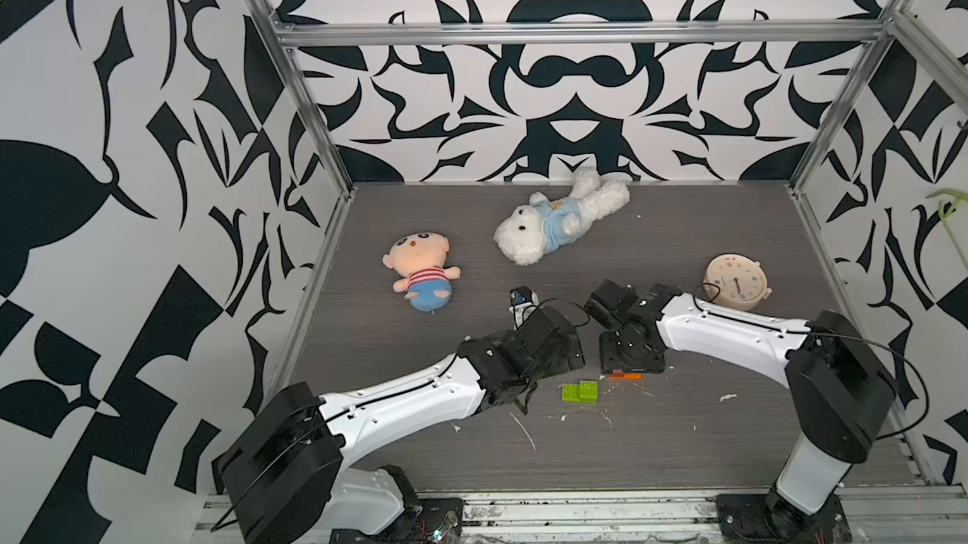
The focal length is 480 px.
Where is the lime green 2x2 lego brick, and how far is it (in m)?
(587, 388), 0.868 m
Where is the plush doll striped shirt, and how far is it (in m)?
(423, 256), 0.990 m
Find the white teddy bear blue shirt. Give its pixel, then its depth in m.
(532, 229), 1.024 m
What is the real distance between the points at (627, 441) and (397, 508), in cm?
39.7
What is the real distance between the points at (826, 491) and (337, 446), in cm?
56.9
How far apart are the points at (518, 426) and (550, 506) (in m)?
0.137
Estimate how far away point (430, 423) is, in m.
0.527
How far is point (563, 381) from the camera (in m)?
0.891
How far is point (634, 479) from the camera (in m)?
0.801
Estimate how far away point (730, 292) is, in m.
0.999
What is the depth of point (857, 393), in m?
0.493
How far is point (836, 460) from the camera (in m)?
0.499
